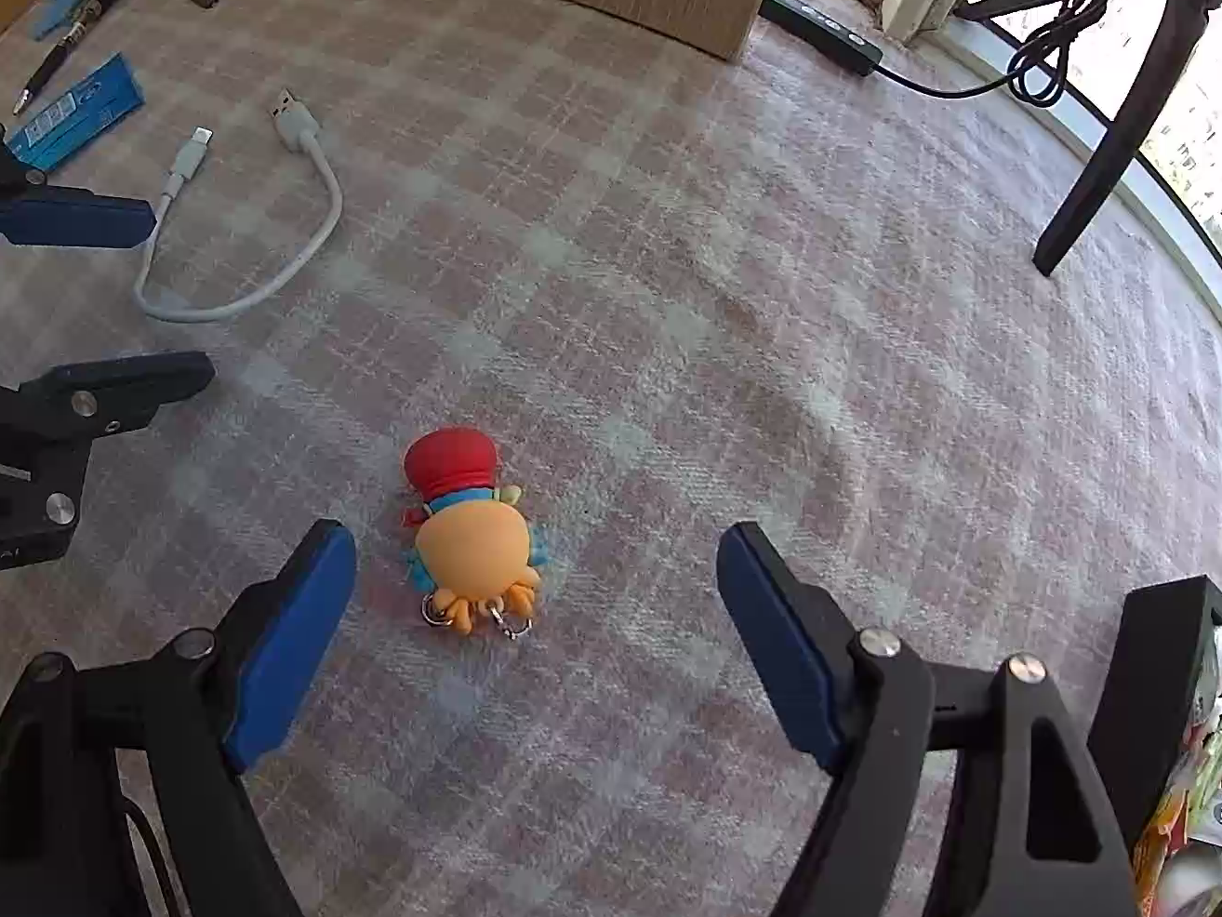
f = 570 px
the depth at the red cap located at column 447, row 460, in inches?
Roughly 5 inches from the viewpoint.
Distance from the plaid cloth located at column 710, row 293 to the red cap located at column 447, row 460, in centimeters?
I get 9 centimeters.
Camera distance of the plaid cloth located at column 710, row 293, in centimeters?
It's 16 centimeters away.
